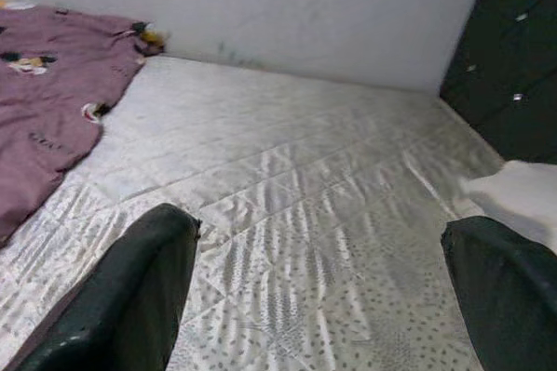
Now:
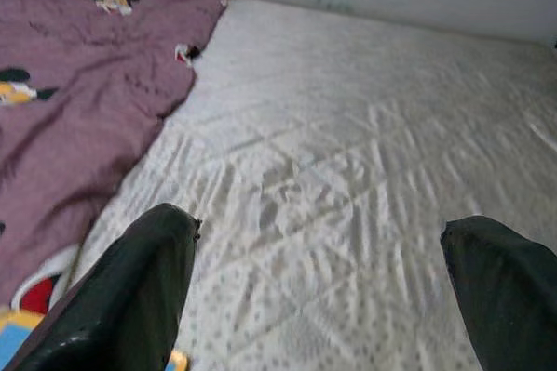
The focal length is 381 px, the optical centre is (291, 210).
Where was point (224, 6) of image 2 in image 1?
[141, 64]
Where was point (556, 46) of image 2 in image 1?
[439, 93]
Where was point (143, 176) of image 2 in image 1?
[37, 226]
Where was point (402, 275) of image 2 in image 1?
[265, 299]
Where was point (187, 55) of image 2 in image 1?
[95, 112]
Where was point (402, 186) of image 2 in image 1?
[280, 222]
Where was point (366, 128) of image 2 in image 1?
[256, 173]
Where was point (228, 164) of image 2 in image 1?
[122, 211]
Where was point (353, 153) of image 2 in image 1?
[240, 196]
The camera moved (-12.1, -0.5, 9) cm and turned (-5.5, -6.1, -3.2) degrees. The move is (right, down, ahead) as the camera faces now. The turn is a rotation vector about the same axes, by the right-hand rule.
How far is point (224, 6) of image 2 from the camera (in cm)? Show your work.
Match in image 1: (141, 64)
Lens distortion: small
Without the rotation = (141, 64) rotated by (5.5, 6.1, 3.2) degrees = (190, 19)
Disparity in x = 190 - 224 = -34 px
Pixels from centre = 190 - 291 = -101 px
Depth = (focal length * move right - pixels from centre * move ahead) / disparity = (381 * (-12.1) - (-101) * 9) / (-34) = (-4610.1 - (-909)) / (-34) = -3701.1 / (-34) = 108.9 cm
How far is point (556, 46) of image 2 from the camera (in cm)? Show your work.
Match in image 1: (439, 93)
Lens distortion: small
Without the rotation = (439, 93) rotated by (5.5, 6.1, 3.2) degrees = (502, 55)
Disparity in x = 502 - 556 = -54 px
Pixels from centre = 502 - 291 = 211 px
Depth = (focal length * move right - pixels from centre * move ahead) / disparity = (381 * (-12.1) - 211 * 9) / (-54) = (-4610.1 - 1899) / (-54) = -6509.1 / (-54) = 120.5 cm
